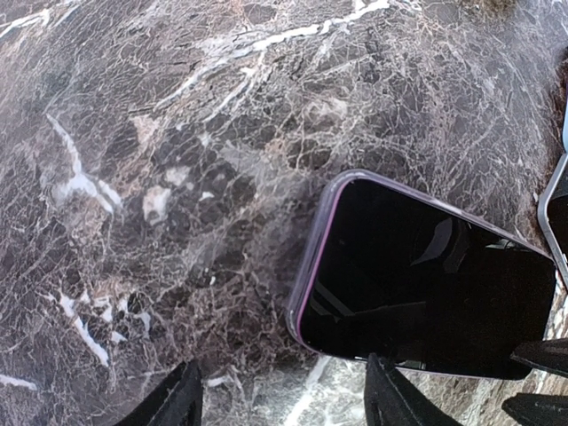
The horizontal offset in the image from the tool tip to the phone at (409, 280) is 5.0 cm right.
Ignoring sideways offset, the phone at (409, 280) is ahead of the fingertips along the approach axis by 2.8 cm.
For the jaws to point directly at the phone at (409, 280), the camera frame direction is up.
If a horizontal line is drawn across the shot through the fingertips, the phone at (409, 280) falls above it.
